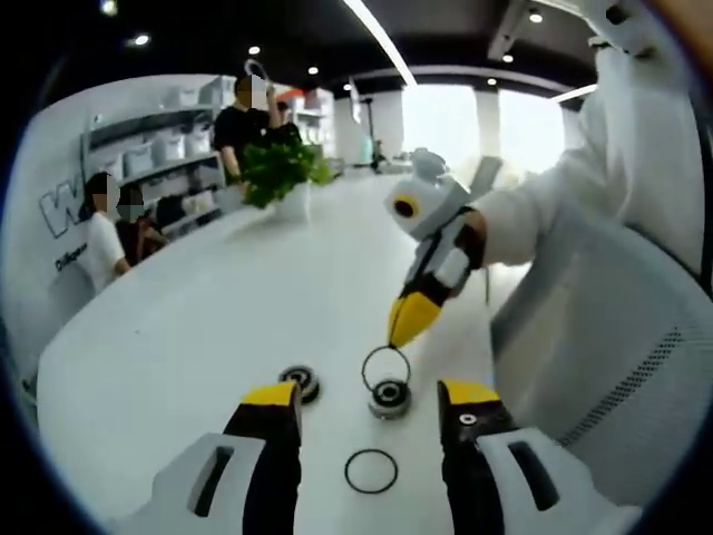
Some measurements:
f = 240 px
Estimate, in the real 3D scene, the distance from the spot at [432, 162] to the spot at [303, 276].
~0.32 m

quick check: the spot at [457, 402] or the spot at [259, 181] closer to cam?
the spot at [457, 402]

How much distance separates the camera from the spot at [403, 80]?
~3.87 m

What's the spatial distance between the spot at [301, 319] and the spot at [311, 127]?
~4.08 m

